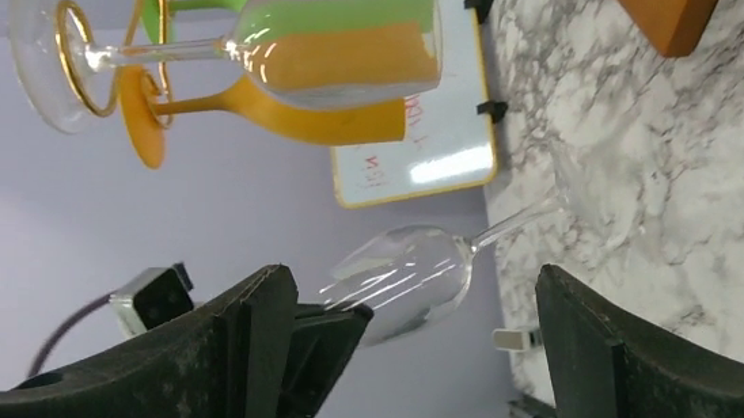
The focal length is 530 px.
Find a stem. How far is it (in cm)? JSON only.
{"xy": [102, 59], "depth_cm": 24.8}
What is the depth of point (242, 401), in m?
0.107
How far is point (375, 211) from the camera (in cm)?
92.9
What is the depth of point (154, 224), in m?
0.893
